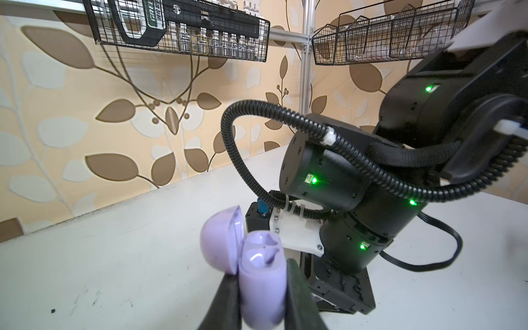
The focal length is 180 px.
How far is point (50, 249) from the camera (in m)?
0.357
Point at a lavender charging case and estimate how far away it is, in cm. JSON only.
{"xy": [261, 288], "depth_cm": 6.9}
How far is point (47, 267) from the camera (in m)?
0.321
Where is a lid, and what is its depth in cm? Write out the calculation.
Position in the image: (220, 242)
Edges: (200, 233), (242, 241)
Apparent size = √((242 − 200)² + (241 − 233)²) = 43 px
Physical size ≈ 2.0 cm
Distance = focal length × physical size ÷ apparent size = 180 × 2.0 ÷ 43 = 8.4 cm
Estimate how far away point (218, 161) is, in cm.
68.8
